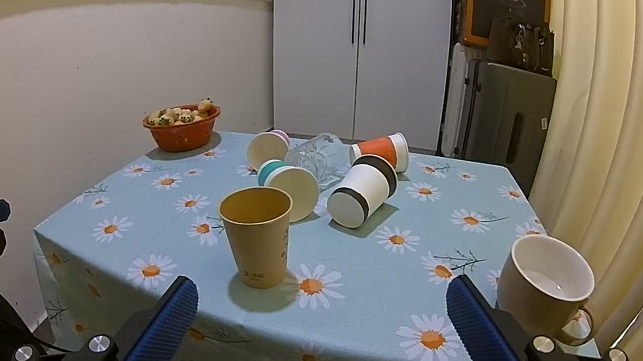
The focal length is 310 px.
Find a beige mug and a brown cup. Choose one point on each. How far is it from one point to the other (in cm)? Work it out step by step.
Beige mug: pixel (563, 284), depth ≈ 25.0 cm
Brown cup: pixel (268, 226), depth ≈ 26.3 cm
Offset in the image plane ≈ 31.7 cm
Depth offset = 26.3 - 25.0 = 1.3 cm
Total distance = √(offset in the image plane² + depth offset²) = √(31.7² + 1.3²) = 31.7 cm
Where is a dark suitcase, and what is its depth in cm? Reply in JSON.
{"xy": [507, 106], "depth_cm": 105.2}
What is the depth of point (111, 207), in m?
0.43
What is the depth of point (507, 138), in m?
1.11
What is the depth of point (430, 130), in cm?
169.7
